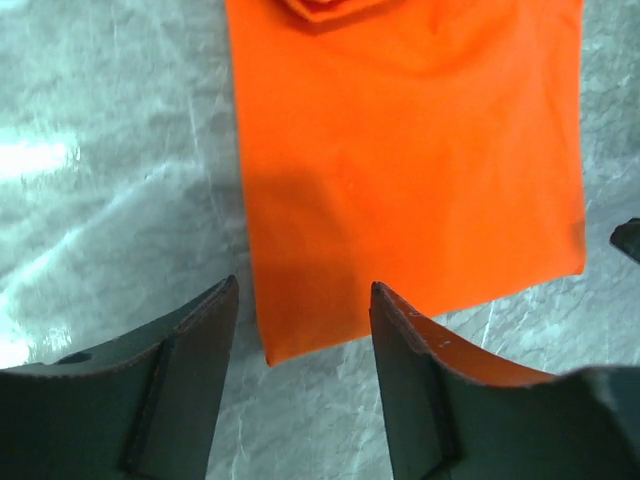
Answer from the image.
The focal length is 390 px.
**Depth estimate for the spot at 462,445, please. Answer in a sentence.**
In camera coordinates, the spot at 462,445 has a depth of 5.9 centimeters.

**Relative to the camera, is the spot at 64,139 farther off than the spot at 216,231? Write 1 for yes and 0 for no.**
0

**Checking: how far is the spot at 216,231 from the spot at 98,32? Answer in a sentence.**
The straight-line distance between the spot at 216,231 and the spot at 98,32 is 8.4 centimeters.

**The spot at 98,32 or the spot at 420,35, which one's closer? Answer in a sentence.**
In this photo, of the spot at 420,35 and the spot at 98,32, the one closer to the camera is the spot at 98,32.

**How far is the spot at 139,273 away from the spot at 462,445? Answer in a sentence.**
The vector from the spot at 139,273 to the spot at 462,445 has a length of 13.4 centimeters.

